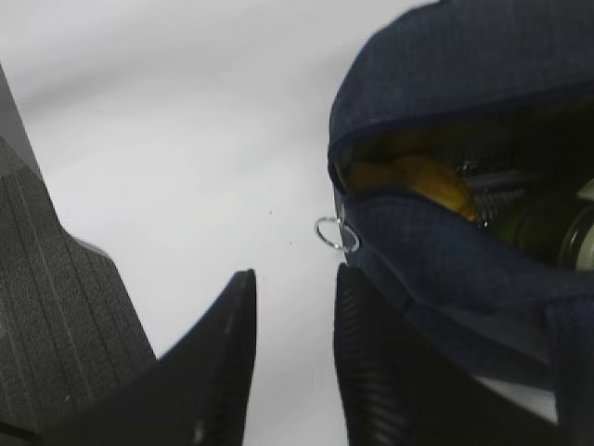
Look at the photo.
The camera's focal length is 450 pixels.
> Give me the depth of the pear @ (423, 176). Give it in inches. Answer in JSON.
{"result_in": 11.8}
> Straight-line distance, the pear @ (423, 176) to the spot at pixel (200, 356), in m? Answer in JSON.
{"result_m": 0.246}
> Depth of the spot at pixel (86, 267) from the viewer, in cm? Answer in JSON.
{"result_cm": 141.5}
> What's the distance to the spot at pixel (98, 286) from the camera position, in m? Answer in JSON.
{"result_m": 1.373}
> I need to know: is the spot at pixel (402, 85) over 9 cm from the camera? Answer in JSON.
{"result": true}
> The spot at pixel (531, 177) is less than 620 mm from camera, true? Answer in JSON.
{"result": true}
